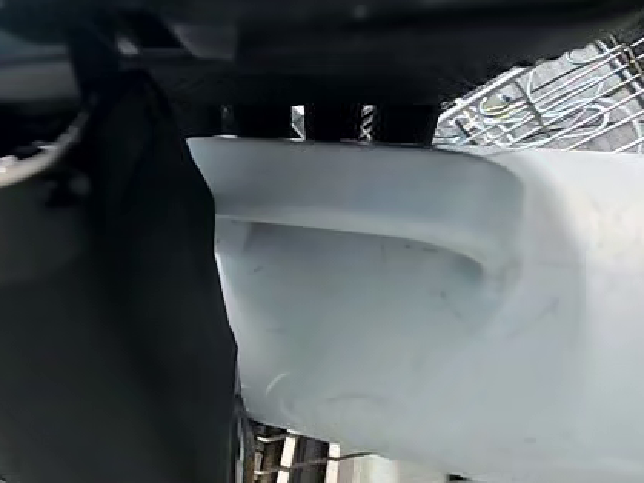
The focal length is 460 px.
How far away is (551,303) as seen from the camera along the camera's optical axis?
84 mm

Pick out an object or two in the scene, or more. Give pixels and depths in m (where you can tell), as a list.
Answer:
- pale grey cup (474, 320): 0.087 m
- rack wires (537, 102)

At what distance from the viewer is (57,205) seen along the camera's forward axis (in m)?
0.045

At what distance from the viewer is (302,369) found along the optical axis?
92 mm

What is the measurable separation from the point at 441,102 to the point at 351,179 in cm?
2.8

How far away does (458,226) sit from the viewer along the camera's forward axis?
78 mm

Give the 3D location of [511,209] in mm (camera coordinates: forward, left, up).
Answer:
(80, -31, 5)

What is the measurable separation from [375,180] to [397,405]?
0.043 metres

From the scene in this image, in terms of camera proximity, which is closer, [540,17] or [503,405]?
[540,17]

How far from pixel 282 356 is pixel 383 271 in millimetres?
26

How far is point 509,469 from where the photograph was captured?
3.51 inches

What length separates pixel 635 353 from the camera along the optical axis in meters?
0.083

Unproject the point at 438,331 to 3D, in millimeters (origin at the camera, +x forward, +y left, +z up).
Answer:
(88, -21, -17)

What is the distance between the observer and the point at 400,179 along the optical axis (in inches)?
3.18

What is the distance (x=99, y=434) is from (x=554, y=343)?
7.4 centimetres

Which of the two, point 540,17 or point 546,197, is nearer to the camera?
point 540,17

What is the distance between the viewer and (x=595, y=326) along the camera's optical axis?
8.4cm
